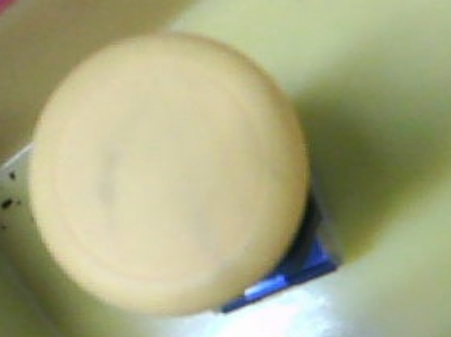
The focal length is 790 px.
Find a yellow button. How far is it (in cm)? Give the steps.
Position in the image: (171, 158)
Opposite edges: (168, 34), (168, 313)
Apparent span = 313 - 34 = 279 px
Actual span ≈ 3.8 cm
Distance from the camera = focal length · actual span / apparent span = 790 · 3.8 / 279 = 10.8 cm
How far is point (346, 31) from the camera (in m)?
0.178
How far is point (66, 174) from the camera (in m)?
0.107
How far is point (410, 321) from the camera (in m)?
0.176
